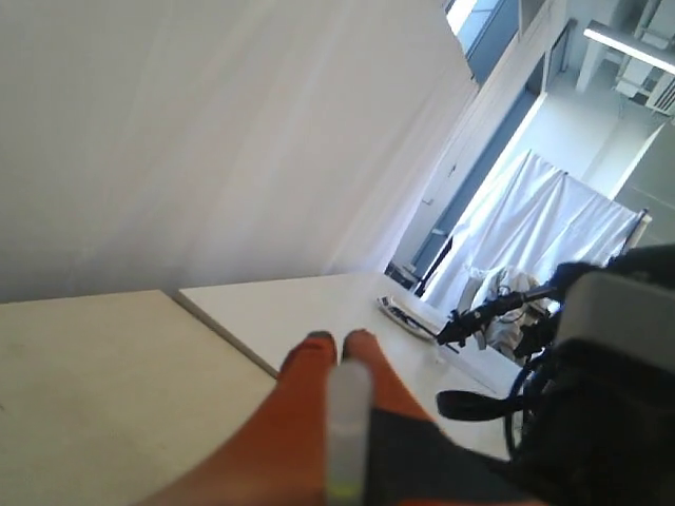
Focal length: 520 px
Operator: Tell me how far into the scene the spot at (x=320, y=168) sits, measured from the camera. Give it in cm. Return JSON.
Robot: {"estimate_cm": 154}
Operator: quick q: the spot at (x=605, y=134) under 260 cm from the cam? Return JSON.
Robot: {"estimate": false}
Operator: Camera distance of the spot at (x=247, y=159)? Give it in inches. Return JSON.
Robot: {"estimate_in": 48}
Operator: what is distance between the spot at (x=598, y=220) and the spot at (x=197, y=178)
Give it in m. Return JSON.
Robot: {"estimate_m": 3.09}
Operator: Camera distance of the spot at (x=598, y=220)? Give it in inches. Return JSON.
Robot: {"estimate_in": 136}
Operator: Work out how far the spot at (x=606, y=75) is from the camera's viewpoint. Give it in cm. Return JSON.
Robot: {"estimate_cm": 526}
